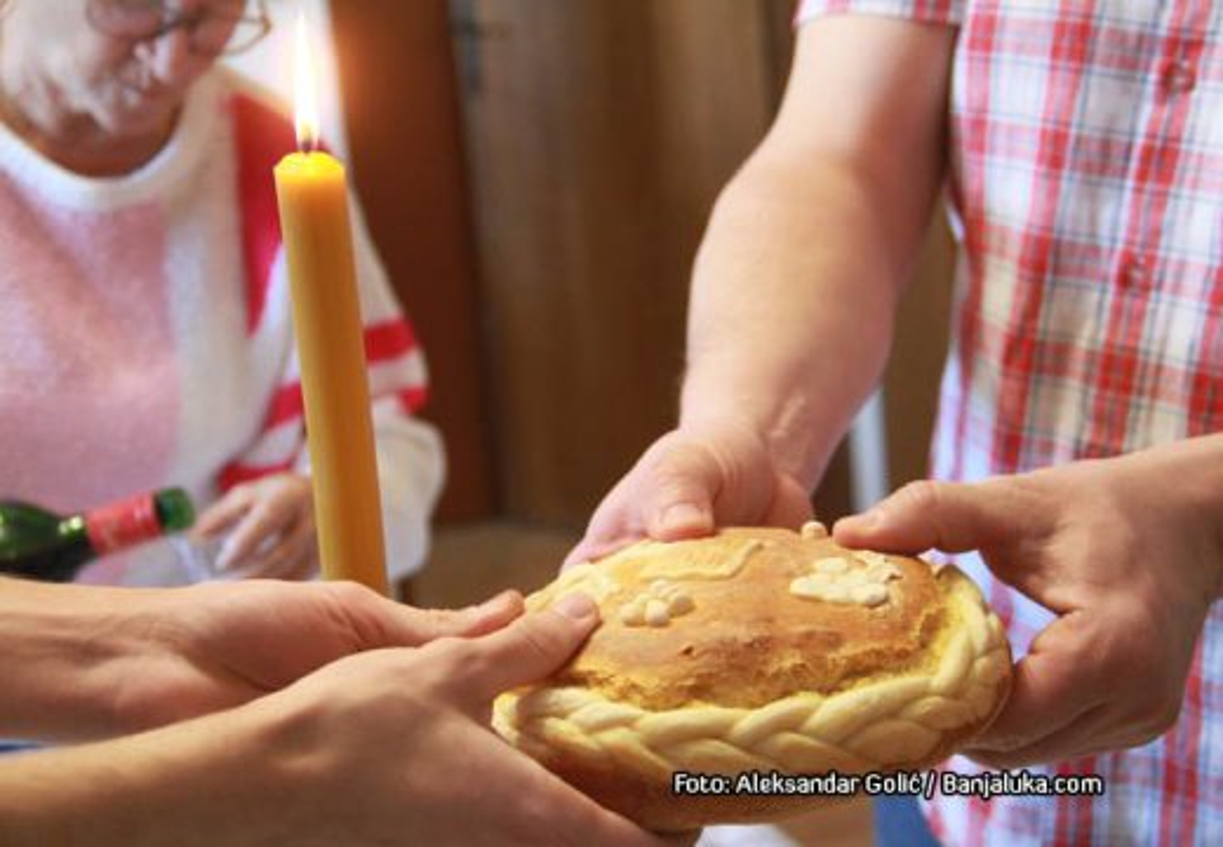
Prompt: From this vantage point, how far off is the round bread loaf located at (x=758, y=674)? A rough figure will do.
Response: Close to 98 centimetres.

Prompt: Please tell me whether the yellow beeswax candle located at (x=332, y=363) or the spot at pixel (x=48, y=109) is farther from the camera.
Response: That's the spot at pixel (x=48, y=109).

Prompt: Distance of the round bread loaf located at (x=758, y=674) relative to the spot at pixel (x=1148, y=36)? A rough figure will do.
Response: Close to 47 centimetres.

